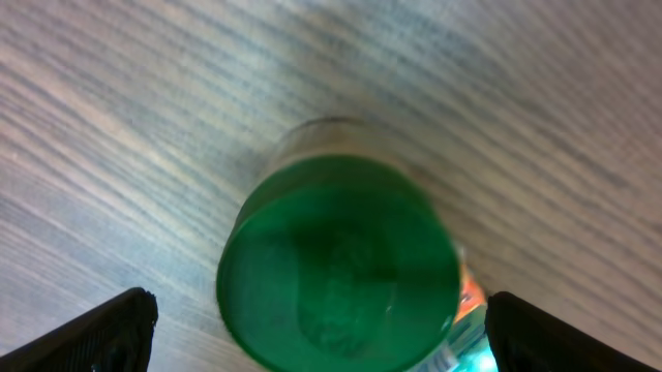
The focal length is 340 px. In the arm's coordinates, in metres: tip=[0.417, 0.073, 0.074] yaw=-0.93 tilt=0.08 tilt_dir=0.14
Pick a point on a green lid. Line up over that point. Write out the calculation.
Green lid: at (338, 283)
Going straight down, the gripper lands at: (327, 307)
Offset right in the image ~ 0.002 m
Offset up in the image ~ 0.016 m
Image right, in the arm's axes = (cos(yaw), sin(yaw)) = (cos(-0.93), sin(-0.93)) = (0.598, -0.802)
Image up, in the arm's axes = (-sin(yaw), cos(yaw)) = (0.802, 0.598)
Move = offset right * image right + offset up * image up = 0.002 * (0.598, -0.802) + 0.016 * (0.802, 0.598) = (0.014, 0.008) m
Target = tip + move = (0.417, 0.073) + (0.014, 0.008) = (0.431, 0.081) m
Length of the move = sqrt(0.014**2 + 0.008**2) = 0.016 m
Lined up before moving (within 0.02 m)? 0.016 < 0.02, so yes
